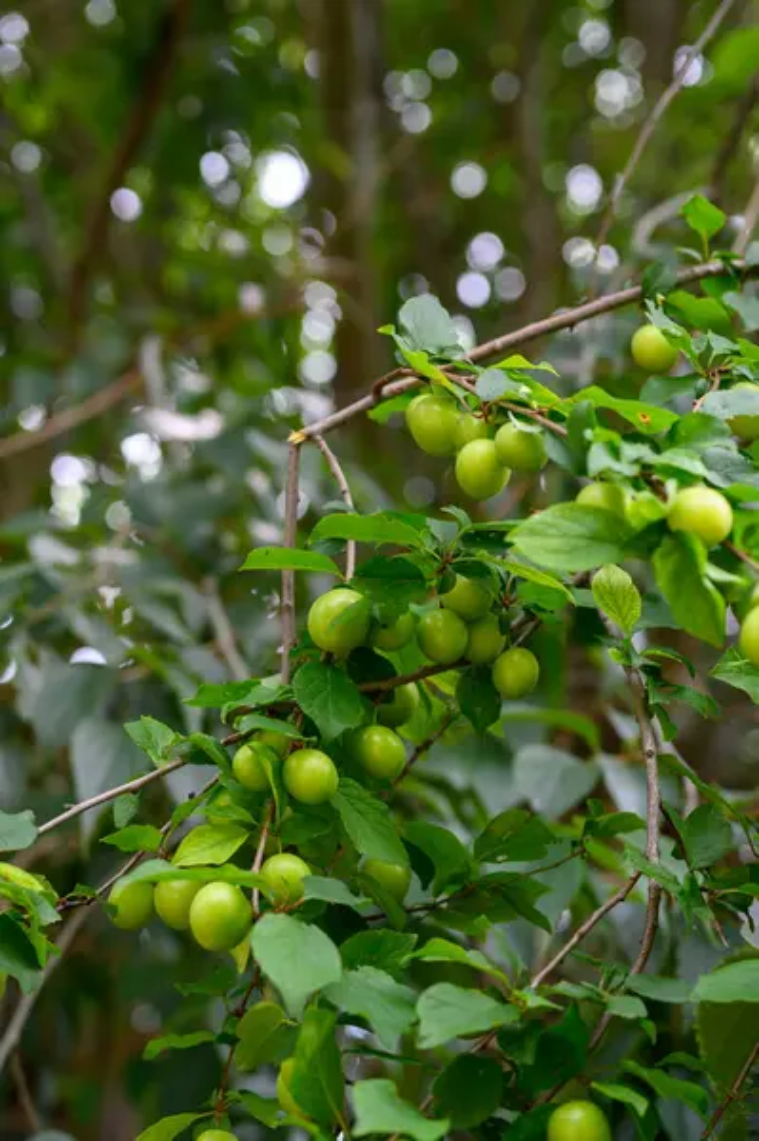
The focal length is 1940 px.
In the comparison between the thin twig at (290, 544) and the green leaf at (318, 1069), the closer to the camera is the green leaf.
The distance from the small round fruit at (219, 917) to the thin twig at (290, 544) is 21 centimetres.
From the viewpoint of this photo, the spot at (451, 645) is 77 centimetres away.
A straight line from the cluster of green plums at (474, 442) to the green leaf at (318, 1069) would be 25 centimetres long.
From the lens, the cluster of green plums at (474, 442) is about 75 centimetres away.
Seen from the camera, the small round fruit at (219, 917) lies at a depth of 68 centimetres.
The estimated depth of the spot at (2, 826) from the camera is 75 centimetres.
Along the camera's viewing axis, the spot at (326, 708) is 74 centimetres out.
